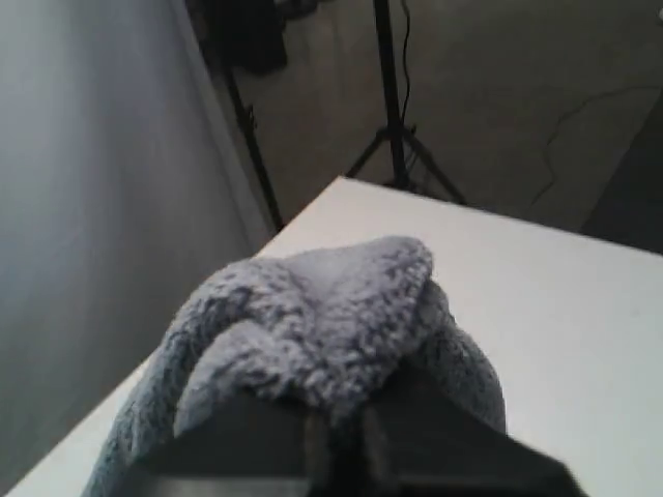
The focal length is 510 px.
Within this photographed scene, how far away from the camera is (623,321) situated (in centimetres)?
42.6

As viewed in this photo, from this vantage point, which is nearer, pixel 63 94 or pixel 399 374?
pixel 399 374

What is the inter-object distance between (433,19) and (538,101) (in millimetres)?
1062

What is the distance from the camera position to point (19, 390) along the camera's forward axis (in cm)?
85.1

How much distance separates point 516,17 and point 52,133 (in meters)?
2.498

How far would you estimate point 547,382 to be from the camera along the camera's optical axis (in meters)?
0.400

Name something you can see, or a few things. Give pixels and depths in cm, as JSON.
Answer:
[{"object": "towel", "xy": [322, 330], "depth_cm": 8.0}]

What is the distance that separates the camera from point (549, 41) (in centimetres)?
244.8

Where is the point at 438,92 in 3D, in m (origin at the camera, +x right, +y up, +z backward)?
(0.503, 0.615, -2.363)

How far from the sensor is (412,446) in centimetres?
6.0

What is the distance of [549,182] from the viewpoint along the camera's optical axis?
5.765ft

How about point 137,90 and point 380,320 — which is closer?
point 380,320

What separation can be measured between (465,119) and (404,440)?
2.209m

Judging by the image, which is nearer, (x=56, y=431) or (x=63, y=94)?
(x=63, y=94)

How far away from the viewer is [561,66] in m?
2.261

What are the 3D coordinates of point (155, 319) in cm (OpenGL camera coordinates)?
(-34.1, -18.4, -100.6)

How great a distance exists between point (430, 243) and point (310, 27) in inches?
120.20

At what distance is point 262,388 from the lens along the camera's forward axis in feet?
0.251
